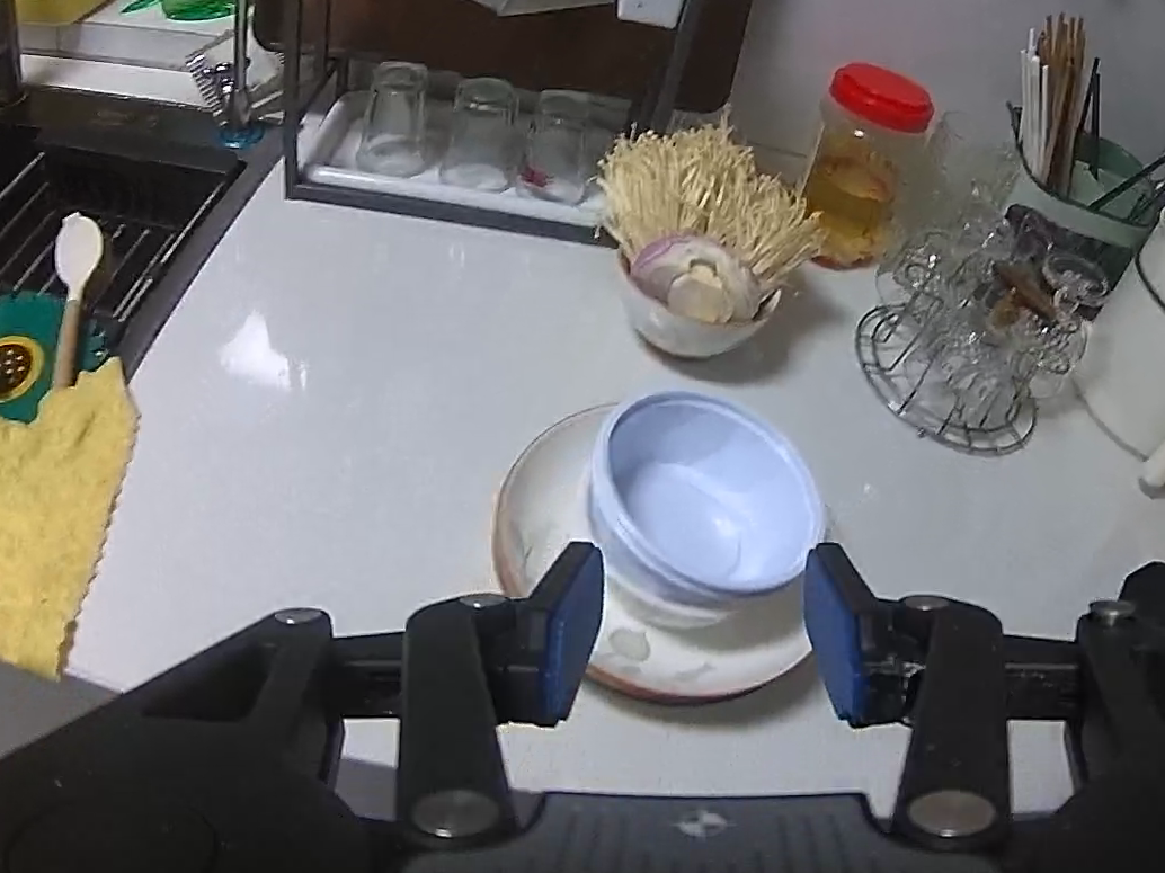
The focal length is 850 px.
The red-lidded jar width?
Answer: I'd say 0.081 m.
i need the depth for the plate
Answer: The camera is 0.410 m from the plate.
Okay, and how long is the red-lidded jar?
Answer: Roughly 0.183 m at its longest.
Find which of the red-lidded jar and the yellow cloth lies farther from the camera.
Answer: The red-lidded jar is more distant.
